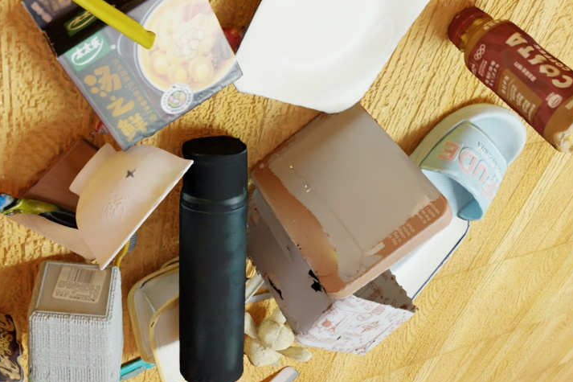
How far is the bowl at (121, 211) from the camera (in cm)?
60.9
